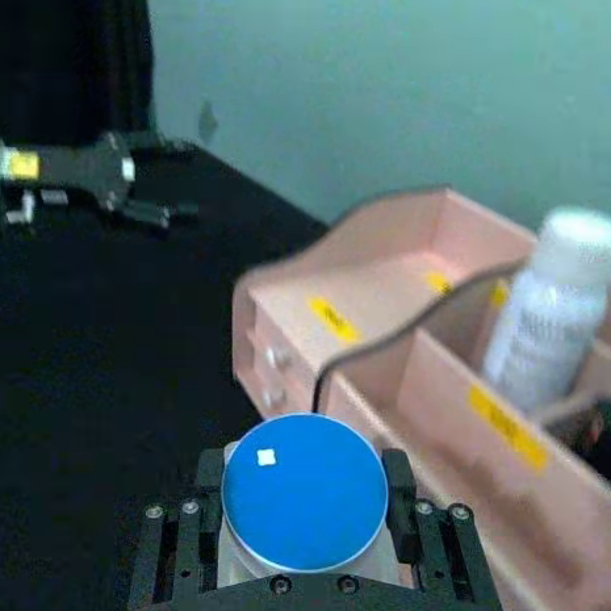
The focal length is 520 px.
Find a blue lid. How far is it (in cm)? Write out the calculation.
Location: (304, 489)
Edge pixels: (222, 492), (386, 492)
Span in pixels = 386 − 222 = 164 px
Real span ≈ 4.5 cm
Distance = focal length × real span / span in pixels = 520 × 4.5 / 164 = 14.3 cm
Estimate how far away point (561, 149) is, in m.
0.40
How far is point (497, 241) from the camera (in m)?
0.38
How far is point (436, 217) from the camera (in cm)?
42.3
